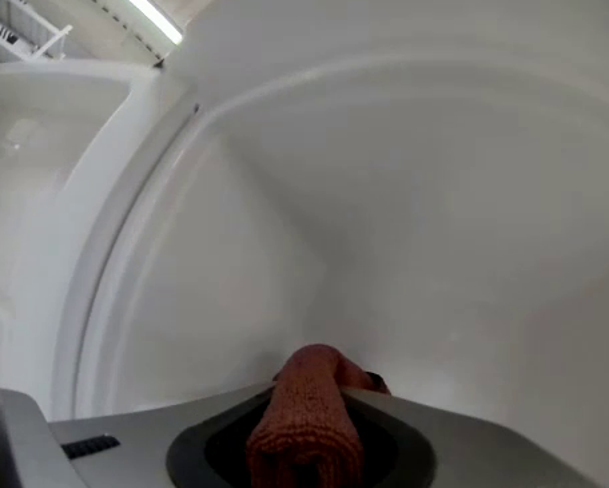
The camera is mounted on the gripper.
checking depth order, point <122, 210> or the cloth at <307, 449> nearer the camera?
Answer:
cloth at <307, 449>
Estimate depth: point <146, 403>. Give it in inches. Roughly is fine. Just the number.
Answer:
3
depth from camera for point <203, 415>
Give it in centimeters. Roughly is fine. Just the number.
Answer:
6
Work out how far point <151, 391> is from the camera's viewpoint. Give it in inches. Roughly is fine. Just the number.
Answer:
3
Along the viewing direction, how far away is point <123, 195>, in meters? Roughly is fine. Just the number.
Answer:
0.07
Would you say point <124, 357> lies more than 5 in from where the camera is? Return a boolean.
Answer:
false
